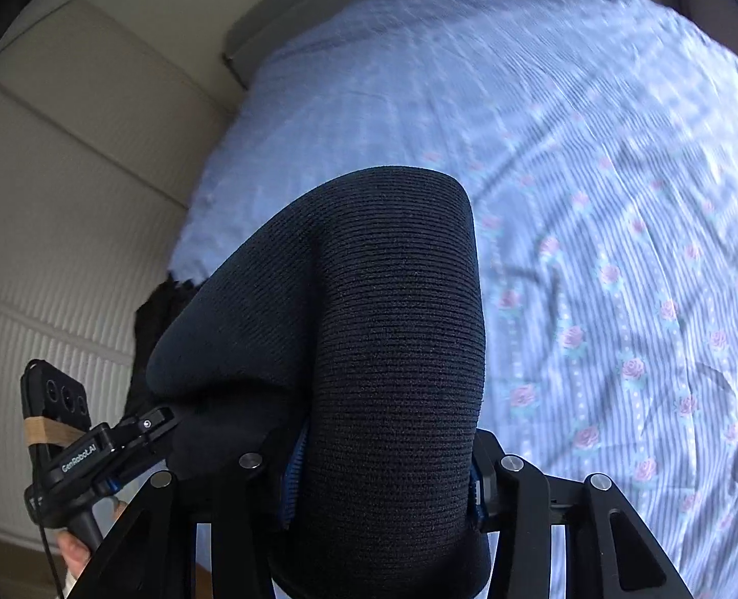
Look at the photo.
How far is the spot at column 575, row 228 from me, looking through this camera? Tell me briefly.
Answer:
Close to 10.0 in.
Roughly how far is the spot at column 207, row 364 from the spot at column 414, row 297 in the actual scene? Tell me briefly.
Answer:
Estimated: 3.6 in.
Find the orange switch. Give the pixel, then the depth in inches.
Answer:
I don't see any orange switch in this image.
